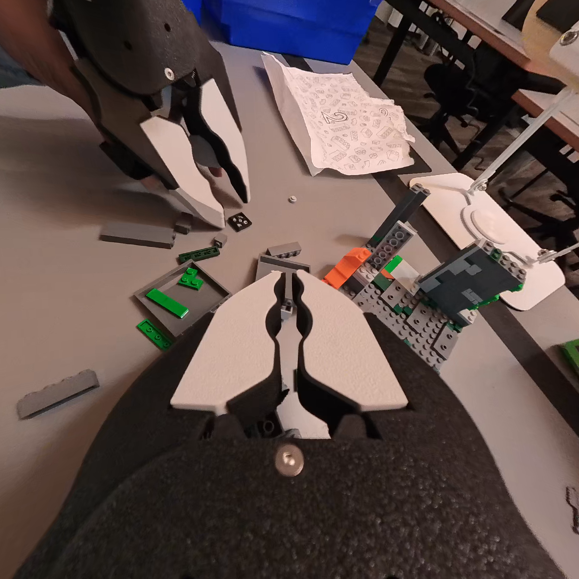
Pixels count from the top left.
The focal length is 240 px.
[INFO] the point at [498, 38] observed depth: 108.9 centimeters
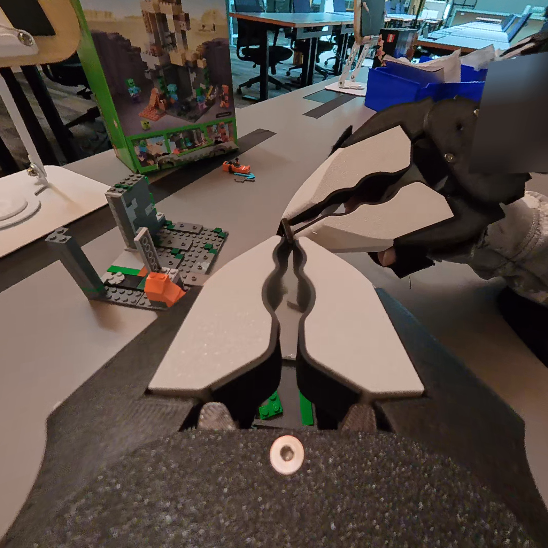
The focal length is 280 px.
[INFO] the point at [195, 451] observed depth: 5.2 centimeters
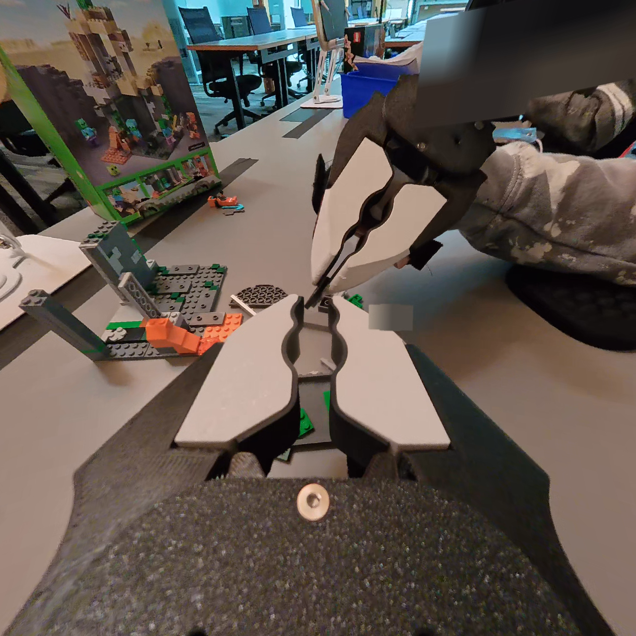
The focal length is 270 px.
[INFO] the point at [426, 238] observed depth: 15.9 centimeters
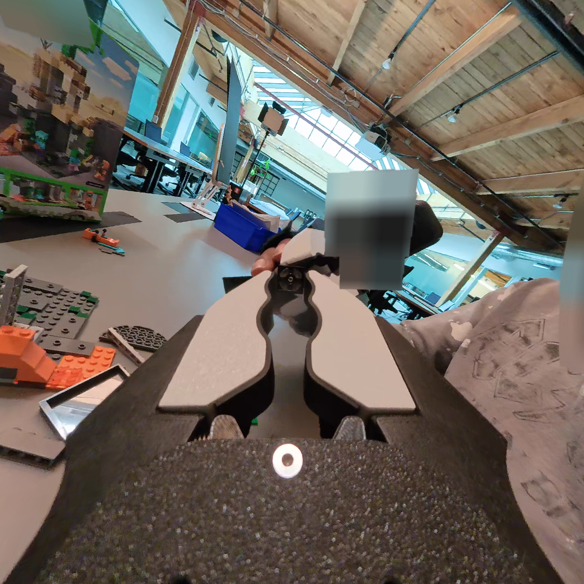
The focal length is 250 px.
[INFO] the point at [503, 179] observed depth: 439.1 centimeters
